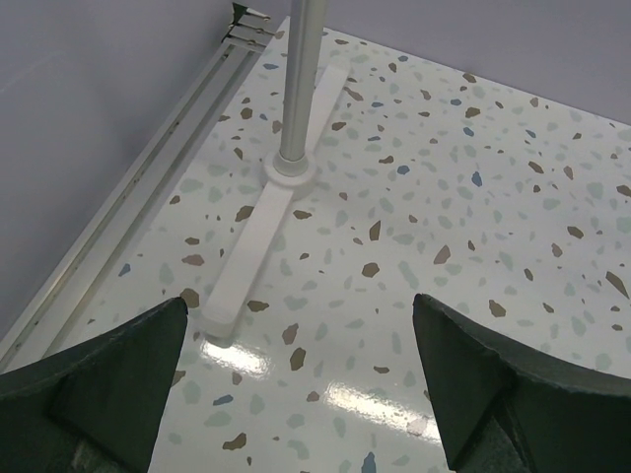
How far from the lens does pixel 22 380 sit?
0.07 m

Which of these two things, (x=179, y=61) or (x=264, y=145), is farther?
(x=179, y=61)

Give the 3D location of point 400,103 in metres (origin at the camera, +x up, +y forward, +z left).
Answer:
(0.175, 0.495, -0.102)

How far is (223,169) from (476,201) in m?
0.29

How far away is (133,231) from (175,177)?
74mm

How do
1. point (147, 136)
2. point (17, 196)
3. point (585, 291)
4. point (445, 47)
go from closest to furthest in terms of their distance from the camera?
point (17, 196) → point (585, 291) → point (147, 136) → point (445, 47)

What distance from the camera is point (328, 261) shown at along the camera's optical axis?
383 mm

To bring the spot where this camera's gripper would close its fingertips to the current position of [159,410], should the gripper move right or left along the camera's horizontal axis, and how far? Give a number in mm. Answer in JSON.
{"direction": "left", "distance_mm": 43}

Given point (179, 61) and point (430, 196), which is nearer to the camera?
point (430, 196)

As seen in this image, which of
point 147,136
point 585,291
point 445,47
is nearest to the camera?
point 585,291

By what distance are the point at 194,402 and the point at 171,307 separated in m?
0.22

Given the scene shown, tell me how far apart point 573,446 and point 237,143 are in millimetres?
427

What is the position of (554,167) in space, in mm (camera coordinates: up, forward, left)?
(90, 474, -290)

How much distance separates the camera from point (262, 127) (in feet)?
1.48

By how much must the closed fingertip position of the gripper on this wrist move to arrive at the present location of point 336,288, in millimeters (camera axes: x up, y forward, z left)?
(-22, 223, -23)

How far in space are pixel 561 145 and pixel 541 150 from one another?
1.29 inches

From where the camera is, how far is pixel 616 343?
37.5 centimetres

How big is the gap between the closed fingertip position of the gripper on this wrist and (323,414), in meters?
0.21

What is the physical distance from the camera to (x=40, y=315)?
34.2 centimetres

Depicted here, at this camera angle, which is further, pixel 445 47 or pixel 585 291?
pixel 445 47

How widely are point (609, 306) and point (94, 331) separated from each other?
0.50 m

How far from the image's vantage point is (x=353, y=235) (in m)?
0.40

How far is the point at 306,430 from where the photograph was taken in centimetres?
31.2

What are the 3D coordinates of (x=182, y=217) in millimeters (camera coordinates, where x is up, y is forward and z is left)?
(23, 388, 141)

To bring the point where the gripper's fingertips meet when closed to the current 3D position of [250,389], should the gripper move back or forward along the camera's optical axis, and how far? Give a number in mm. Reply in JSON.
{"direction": "forward", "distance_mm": 174}

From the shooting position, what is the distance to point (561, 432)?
6.1cm

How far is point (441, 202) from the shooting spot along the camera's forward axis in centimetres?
43.0
